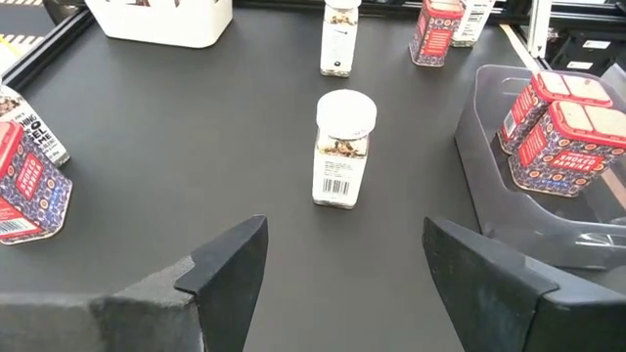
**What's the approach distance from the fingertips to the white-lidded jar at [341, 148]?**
Looks like 0.143m.

